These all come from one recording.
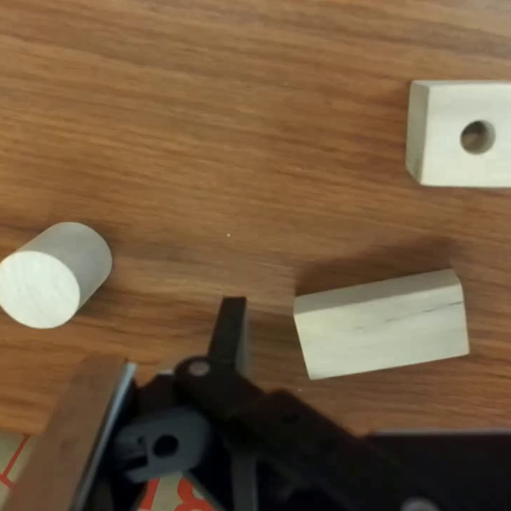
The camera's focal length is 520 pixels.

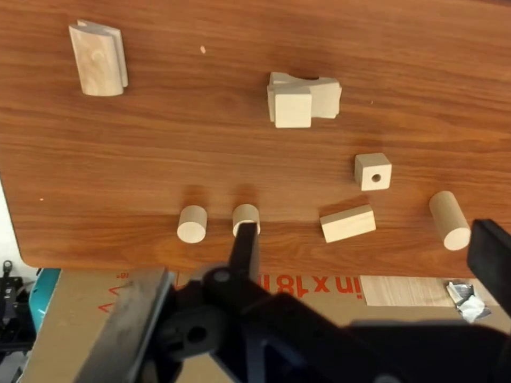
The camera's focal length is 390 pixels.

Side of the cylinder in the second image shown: right.
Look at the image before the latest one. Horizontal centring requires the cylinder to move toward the right.
